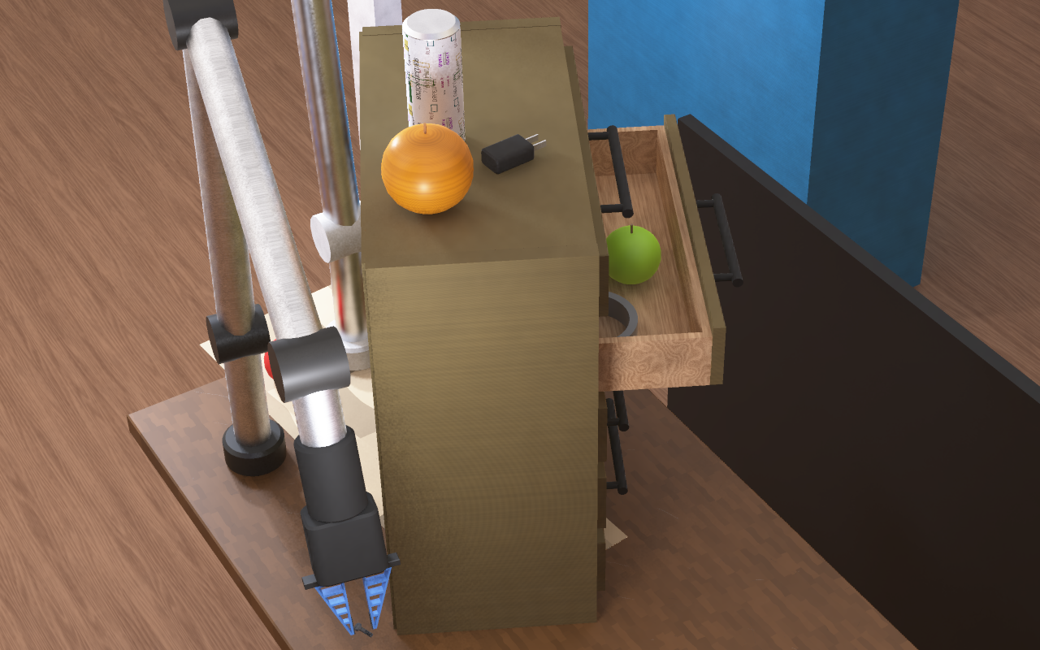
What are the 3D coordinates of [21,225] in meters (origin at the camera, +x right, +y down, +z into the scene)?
(-0.953, -0.190, 3.737)

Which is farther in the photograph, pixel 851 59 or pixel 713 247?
pixel 851 59

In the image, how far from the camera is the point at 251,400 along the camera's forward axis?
2153 millimetres

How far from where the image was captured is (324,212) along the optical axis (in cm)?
223.2

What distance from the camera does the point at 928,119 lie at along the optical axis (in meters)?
3.290

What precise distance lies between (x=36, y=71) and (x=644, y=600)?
255.9 centimetres

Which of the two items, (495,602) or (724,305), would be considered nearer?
(495,602)

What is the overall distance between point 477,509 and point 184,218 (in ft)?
6.441

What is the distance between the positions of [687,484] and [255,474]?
486 mm

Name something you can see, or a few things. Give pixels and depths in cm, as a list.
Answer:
- plug (510, 153): 182.4 cm

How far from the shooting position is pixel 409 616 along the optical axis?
2002mm

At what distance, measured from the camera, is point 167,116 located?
13.203 ft

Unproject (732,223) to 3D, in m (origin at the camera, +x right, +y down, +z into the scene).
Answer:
(0.274, -0.131, 2.516)

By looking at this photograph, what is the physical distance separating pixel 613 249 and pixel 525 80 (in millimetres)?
191

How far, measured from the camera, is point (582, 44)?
13.827ft

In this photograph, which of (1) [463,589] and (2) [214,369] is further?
(2) [214,369]

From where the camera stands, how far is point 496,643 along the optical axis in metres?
2.009

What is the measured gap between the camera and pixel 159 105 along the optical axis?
13.316 feet
